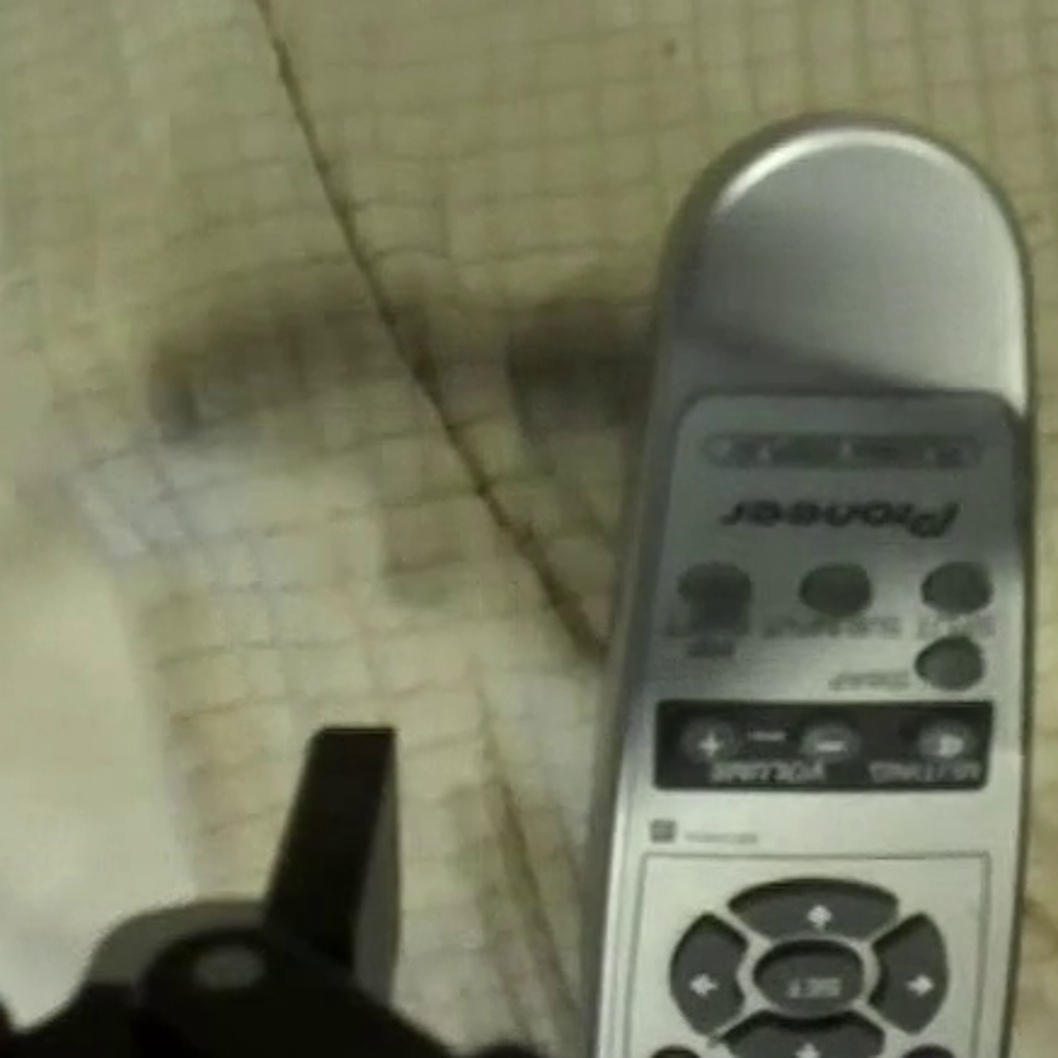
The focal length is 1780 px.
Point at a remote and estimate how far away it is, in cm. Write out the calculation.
Position in the image: (802, 875)
Endpoints: (613, 640), (1028, 673)
Span in pixels = sqrt((1028 - 613)**2 + (673 - 640)**2) = 416 px
True span ~ 4.3 cm
Distance from the camera = focal length * true span / span in pixels = 1780 * 4.3 / 416 = 18.4 cm
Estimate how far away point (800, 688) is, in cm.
18.0
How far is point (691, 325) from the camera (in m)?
0.173
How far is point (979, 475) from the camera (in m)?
0.174
